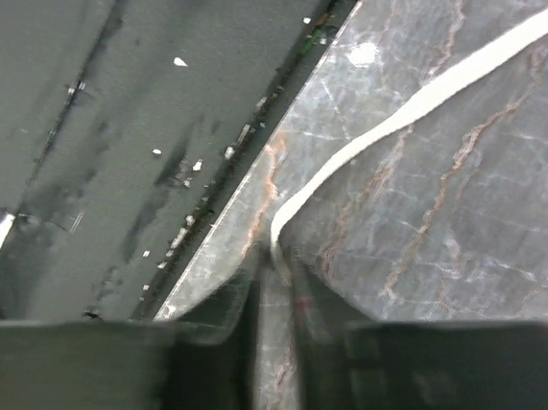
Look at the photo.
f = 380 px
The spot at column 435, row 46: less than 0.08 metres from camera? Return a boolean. False
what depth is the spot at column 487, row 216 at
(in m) It's about 0.146 metres away.
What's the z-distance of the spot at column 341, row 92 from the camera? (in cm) That's 13.7 centimetres.
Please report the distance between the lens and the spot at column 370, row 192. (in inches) Somewhere near 5.7 inches.
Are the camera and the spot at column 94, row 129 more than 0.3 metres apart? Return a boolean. False
